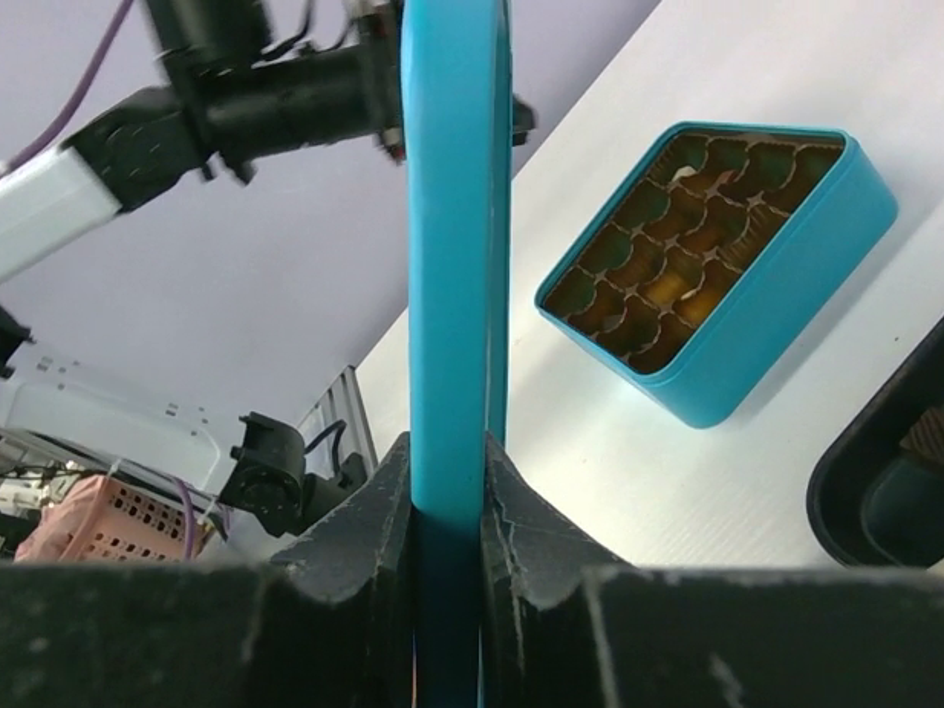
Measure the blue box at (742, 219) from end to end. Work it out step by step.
Real size ≈ 18.6 cm
Edges: (616, 371), (819, 128)
Size in the image = √((819 - 616)² + (371 - 128)²) = 317 px
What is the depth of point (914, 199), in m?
0.379
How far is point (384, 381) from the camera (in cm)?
81.1
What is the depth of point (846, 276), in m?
0.384
